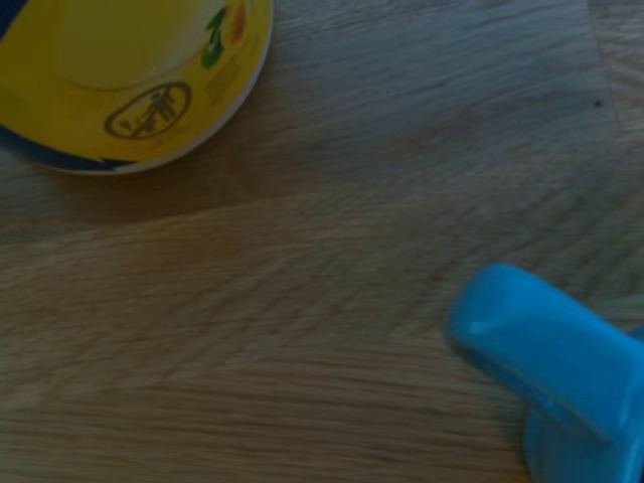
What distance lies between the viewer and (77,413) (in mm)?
185

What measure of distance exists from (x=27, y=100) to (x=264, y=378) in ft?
0.34

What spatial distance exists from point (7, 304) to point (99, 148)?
2.59 inches

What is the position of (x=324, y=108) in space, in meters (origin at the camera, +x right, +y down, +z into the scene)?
(-0.002, -0.045, 0.199)

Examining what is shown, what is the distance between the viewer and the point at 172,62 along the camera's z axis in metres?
0.14

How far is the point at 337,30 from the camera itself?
0.666ft

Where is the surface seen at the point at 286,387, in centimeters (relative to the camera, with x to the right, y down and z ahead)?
(-1.4, 4.4, 18.7)

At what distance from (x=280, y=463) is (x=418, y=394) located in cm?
4.7

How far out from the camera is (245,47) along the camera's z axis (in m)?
0.16

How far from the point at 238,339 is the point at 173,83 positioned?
0.265 feet

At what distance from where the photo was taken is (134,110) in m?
0.15

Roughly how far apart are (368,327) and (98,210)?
0.309ft

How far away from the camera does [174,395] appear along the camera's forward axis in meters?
0.19

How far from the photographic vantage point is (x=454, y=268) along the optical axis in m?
0.19

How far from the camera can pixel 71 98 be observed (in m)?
0.13

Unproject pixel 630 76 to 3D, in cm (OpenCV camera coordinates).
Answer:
(9.9, -5.6, 20.1)

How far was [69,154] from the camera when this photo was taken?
16.3 cm

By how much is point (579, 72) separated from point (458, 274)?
79 mm
